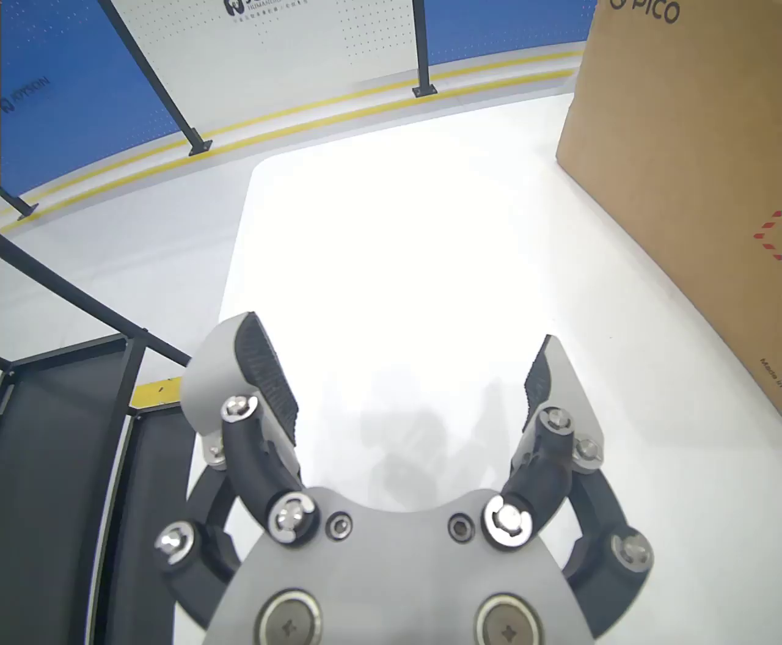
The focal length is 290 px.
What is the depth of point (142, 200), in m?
1.647
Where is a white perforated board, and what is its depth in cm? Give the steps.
Position in the image: (229, 61)
Edges: (152, 65), (416, 65)
Apparent size = 416 - 152 = 264 px
True size ≈ 150.2 cm
Depth = focal length × true size / apparent size = 290 × 150.2 / 264 = 165.0 cm
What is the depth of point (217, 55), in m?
1.492
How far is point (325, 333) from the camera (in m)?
0.236
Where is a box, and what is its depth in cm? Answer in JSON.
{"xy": [672, 135], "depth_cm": 19.5}
